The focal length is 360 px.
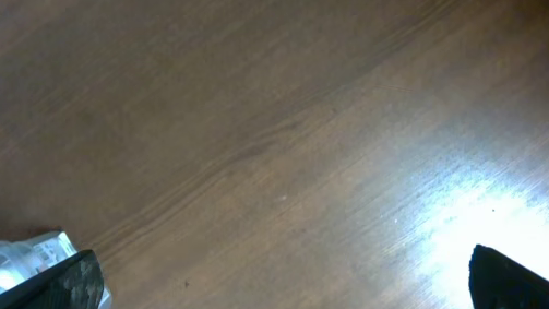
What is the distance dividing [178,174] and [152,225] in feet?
0.224

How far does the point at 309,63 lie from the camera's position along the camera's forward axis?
1.354 ft

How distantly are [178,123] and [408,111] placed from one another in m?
0.271

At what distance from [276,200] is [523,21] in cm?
36.2

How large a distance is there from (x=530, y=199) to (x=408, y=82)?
20.2 cm

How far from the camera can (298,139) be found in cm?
41.6

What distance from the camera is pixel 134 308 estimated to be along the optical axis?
1.389 feet

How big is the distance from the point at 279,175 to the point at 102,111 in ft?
0.730

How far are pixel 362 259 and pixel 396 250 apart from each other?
4.1cm

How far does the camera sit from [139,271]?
0.421 m

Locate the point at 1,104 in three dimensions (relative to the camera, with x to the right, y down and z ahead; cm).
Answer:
(-32.4, -6.0, 41.2)

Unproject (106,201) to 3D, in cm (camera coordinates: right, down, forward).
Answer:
(-19.8, 5.5, 41.7)

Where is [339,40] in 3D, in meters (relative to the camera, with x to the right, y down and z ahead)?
(0.077, -0.134, 0.412)

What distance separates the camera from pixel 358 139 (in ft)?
1.369

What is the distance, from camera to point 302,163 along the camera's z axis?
41.8cm

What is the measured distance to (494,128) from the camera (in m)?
0.418

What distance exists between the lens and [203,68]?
1.352 feet

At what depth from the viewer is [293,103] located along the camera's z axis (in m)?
0.415
